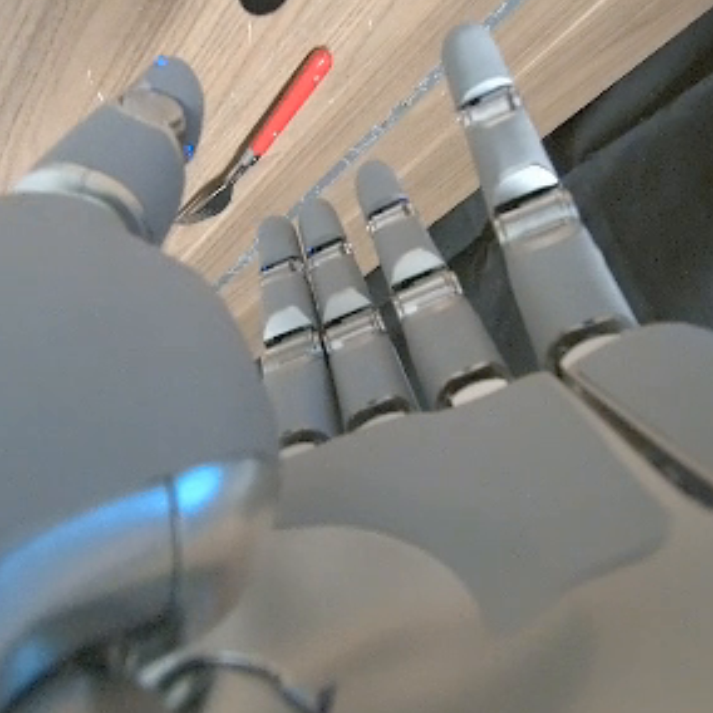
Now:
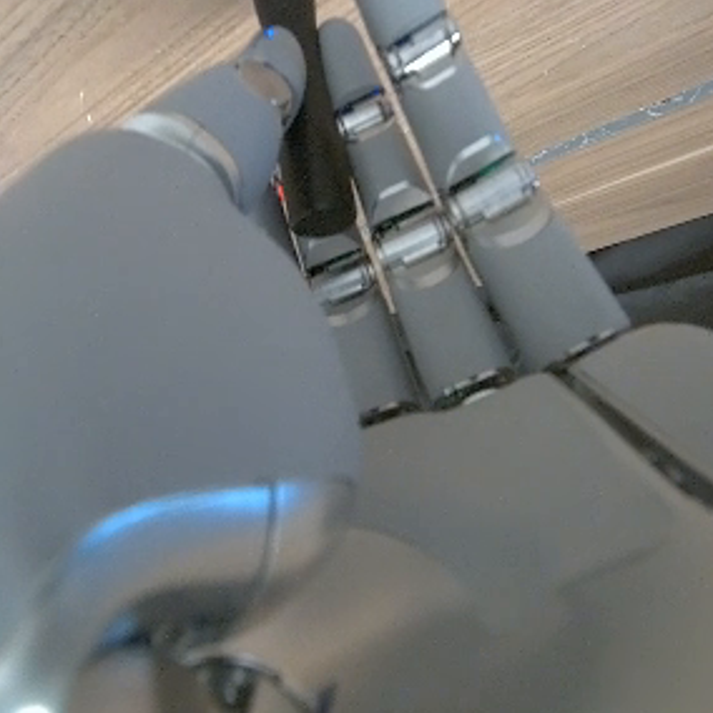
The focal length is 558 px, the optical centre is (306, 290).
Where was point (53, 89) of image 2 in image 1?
[65, 75]
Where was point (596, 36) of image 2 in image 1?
out of view
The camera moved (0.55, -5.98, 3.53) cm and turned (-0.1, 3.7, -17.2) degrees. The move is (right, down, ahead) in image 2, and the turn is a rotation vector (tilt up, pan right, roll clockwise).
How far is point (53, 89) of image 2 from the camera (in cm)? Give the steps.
Same point in image 1: (65, 75)
Lens distortion: small, but non-square pixels can throw off triangulation
Estimated depth ~ 26.5 cm
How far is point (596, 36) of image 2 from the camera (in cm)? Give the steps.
Same point in image 1: out of view, so can't triangulate
Estimated depth ~ 28.5 cm
